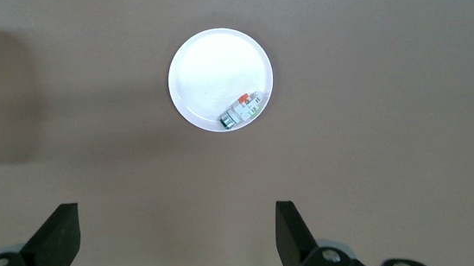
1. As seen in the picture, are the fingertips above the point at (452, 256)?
yes
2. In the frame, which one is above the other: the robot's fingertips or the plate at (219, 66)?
the plate at (219, 66)
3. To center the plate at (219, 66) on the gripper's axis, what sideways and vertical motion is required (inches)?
right by 2, then up by 2
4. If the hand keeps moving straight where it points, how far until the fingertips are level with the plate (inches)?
17
